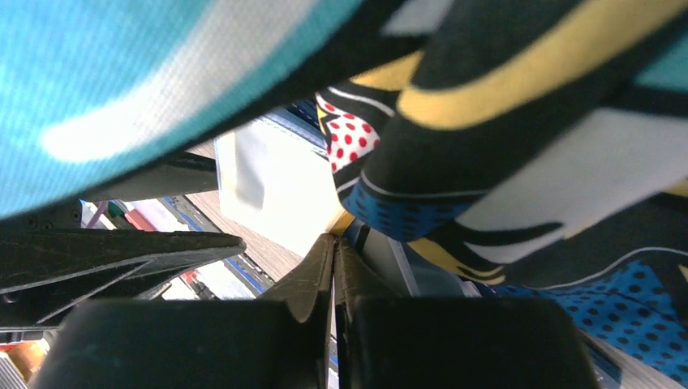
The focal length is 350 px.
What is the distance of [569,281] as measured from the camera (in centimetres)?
7.1

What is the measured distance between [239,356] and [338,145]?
45 mm

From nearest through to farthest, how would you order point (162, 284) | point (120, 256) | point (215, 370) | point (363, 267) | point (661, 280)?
point (215, 370)
point (661, 280)
point (363, 267)
point (120, 256)
point (162, 284)

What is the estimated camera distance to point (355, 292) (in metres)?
0.083

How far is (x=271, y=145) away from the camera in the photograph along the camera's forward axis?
4.76 inches

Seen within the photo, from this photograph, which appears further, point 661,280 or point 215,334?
point 661,280

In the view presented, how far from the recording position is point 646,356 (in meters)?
0.080

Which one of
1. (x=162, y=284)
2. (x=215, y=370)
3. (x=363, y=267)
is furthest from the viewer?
(x=162, y=284)

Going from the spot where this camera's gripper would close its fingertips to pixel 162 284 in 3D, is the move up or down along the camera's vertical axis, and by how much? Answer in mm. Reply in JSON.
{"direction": "down", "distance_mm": 20}

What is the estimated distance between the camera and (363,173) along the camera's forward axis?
63 millimetres

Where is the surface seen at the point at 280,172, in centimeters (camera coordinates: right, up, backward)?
(-2.2, 1.0, -13.1)

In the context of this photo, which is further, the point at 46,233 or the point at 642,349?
the point at 46,233

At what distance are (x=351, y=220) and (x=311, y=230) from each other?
28 millimetres

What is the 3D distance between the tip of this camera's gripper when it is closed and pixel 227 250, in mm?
47

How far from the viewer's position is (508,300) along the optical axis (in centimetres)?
3.4

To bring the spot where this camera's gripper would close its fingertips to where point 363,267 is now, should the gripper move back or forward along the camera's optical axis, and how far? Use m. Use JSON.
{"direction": "back", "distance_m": 0.046}

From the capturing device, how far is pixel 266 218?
0.162m

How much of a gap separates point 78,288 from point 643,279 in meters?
0.173

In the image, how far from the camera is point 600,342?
91mm

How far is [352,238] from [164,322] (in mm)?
105

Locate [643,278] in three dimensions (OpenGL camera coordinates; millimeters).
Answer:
(61, -16, -69)

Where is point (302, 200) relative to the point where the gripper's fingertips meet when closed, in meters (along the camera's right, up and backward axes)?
(-0.012, 0.017, 0.011)

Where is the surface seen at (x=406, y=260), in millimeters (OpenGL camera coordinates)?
(22, -20, -116)

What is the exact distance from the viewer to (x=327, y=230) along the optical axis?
0.481 ft

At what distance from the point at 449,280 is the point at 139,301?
94 millimetres

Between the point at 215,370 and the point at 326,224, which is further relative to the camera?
the point at 326,224

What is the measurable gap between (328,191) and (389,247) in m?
0.029
